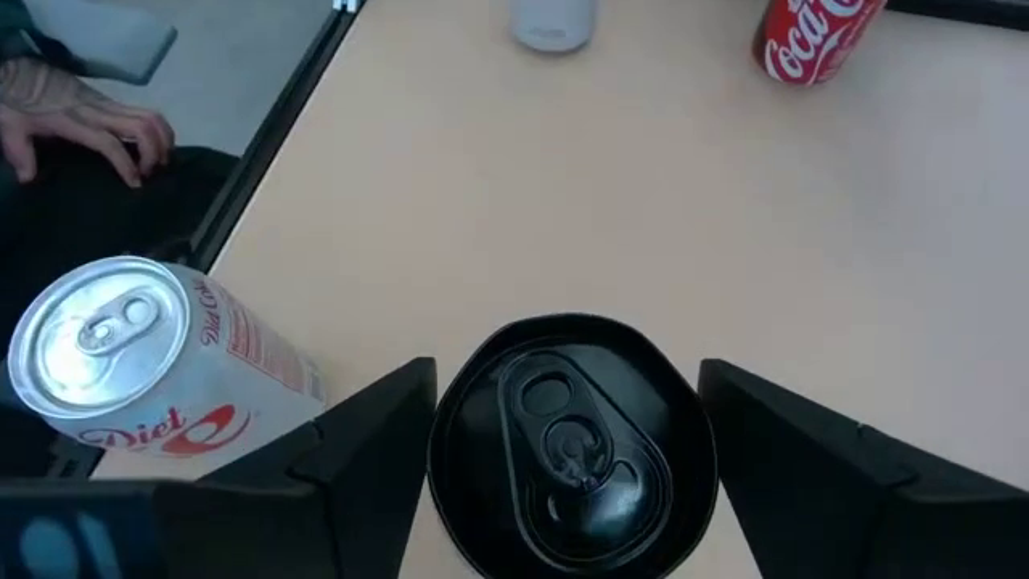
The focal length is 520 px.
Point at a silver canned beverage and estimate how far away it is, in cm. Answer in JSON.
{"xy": [151, 369], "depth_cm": 15.9}
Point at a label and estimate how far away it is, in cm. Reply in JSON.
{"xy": [812, 29], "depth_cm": 33.2}
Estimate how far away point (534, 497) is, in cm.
9.0
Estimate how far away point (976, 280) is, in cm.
31.1
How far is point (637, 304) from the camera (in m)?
0.303
